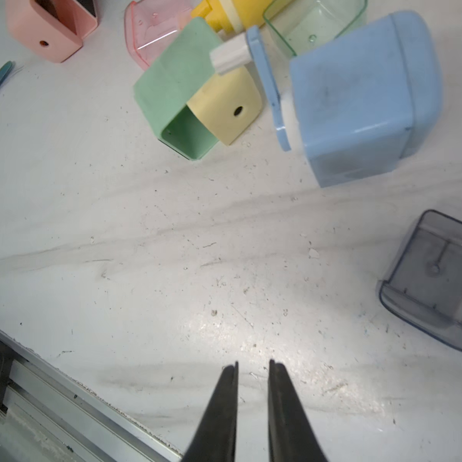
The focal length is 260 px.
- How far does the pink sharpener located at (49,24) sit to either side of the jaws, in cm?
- For the pink sharpener located at (49,24): 21.7 centimetres left.
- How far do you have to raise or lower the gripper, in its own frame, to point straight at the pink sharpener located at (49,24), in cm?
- For the arm to point straight at the pink sharpener located at (49,24), its up/down shift in gripper coordinates is 14.8 centimetres up.
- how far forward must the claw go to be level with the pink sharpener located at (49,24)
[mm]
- 269 millimetres.
